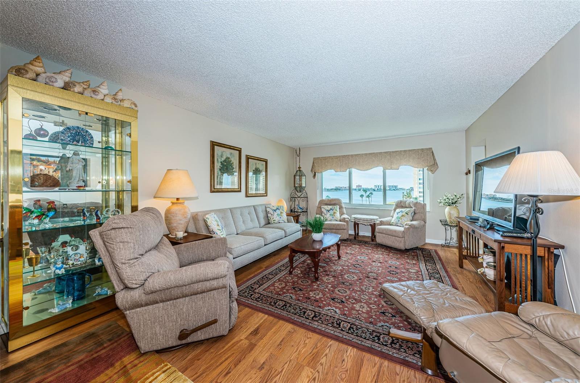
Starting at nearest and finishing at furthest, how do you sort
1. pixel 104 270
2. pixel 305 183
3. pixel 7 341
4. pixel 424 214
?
pixel 7 341
pixel 104 270
pixel 424 214
pixel 305 183

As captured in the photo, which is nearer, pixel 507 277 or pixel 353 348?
pixel 353 348

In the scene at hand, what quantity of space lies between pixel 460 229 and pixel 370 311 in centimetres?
226

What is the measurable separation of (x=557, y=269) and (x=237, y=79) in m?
3.44

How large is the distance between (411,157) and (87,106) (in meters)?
5.41

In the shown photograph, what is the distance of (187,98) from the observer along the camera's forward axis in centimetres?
285

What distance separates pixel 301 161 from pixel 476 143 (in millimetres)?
3824

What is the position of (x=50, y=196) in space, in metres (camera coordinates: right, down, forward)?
(-2.10, 0.04, 1.87)

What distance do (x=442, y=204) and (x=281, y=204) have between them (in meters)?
3.46

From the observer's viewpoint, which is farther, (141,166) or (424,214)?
(424,214)

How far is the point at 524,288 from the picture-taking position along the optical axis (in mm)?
1928

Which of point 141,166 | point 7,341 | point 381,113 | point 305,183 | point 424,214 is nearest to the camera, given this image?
point 7,341

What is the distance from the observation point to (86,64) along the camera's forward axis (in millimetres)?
2080

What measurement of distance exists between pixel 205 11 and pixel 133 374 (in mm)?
2481

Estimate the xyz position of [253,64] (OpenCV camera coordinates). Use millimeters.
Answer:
(-351, -1225, 2049)

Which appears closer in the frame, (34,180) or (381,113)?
(34,180)

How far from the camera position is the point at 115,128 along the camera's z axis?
227cm

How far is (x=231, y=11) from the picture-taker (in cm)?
143

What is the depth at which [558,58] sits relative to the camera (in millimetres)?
1732

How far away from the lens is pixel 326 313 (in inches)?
82.4

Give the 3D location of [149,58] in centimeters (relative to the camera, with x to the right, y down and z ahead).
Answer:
(-131, -123, 197)

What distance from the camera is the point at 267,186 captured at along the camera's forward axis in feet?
17.0

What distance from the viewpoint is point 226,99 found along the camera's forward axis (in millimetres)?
2889
